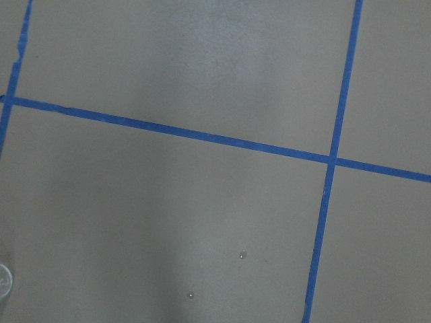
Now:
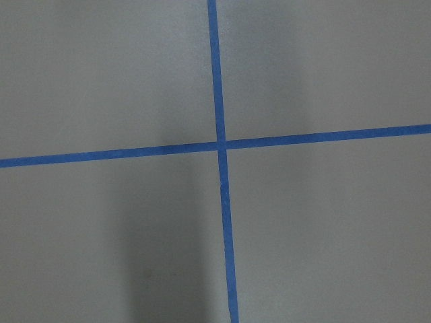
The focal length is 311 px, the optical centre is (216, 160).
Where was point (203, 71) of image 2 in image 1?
[330, 91]
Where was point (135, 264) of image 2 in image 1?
[232, 244]
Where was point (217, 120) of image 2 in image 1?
[332, 137]
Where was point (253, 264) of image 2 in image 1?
[331, 267]
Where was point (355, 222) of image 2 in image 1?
[418, 250]
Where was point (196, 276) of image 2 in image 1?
[282, 266]
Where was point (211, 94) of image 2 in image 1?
[332, 113]
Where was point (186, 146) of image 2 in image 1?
[300, 152]
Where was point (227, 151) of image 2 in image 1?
[334, 166]
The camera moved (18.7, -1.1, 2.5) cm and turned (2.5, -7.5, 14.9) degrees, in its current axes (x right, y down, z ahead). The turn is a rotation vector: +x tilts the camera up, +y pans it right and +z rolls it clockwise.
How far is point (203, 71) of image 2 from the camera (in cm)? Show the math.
Match in image 1: (330, 91)
Lens distortion: small
Corrected for the turn = (330, 91) rotated by (-2.5, 7.5, -14.9) degrees = (355, 68)
Parallax in x = 355 − 203 = 152 px
Pixels from centre = 355 − 216 = 139 px
Depth = (focal length × move right − pixels from centre × move ahead) ÷ parallax = (311 × 18.7 − 139 × 2.5) ÷ 152 = (5815.7 − 347.5) ÷ 152 = 5468.2 ÷ 152 = 36.0 cm
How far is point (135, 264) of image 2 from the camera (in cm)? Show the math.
Match in image 1: (232, 244)
Lens distortion: small
Corrected for the turn = (232, 244) rotated by (-2.5, 7.5, -14.9) degrees = (297, 248)
Parallax in x = 297 − 135 = 162 px
Pixels from centre = 297 − 216 = 81 px
Depth = (focal length × move right − pixels from centre × move ahead) ÷ parallax = (311 × 18.7 − 81 × 2.5) ÷ 162 = (5815.7 − 202.5) ÷ 162 = 5613.2 ÷ 162 = 34.6 cm
